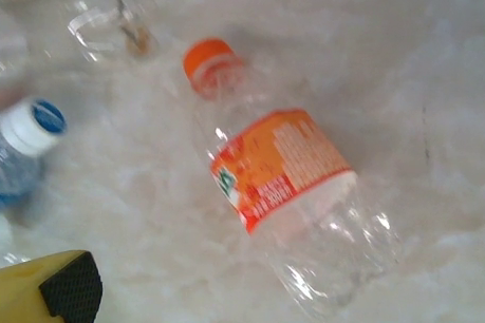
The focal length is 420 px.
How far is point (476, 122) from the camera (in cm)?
21.5
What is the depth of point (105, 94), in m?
0.28
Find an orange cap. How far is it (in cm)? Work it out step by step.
Pixel: (210, 46)
Edge pixels: (184, 68), (224, 42)
Size in pixels = √((224 - 184)² + (68 - 42)²) = 48 px
Real size ≈ 2.7 cm
Distance from the camera = focal length × real size / size in pixels = 420 × 2.7 / 48 = 23.6 cm
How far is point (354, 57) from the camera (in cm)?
24.0
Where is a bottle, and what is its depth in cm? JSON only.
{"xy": [288, 184], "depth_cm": 17.9}
